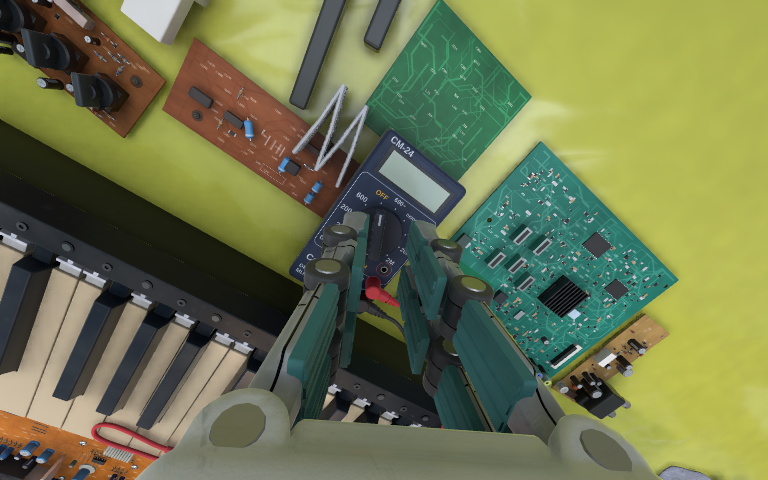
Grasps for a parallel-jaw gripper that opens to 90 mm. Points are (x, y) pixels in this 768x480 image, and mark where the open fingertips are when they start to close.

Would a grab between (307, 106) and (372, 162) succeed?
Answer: Yes

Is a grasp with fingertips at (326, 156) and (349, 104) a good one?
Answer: No

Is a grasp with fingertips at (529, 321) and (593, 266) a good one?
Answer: Yes

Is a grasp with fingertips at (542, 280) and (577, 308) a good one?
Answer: Yes

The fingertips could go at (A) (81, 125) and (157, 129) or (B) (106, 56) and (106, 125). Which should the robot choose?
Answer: B

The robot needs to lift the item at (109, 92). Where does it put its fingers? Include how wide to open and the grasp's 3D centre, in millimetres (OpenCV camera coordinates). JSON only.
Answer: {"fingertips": [[88, 31], [125, 145]], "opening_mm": 61, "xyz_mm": [-167, -89, 175]}

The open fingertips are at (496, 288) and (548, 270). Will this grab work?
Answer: Yes

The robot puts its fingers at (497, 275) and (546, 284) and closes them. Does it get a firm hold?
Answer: No

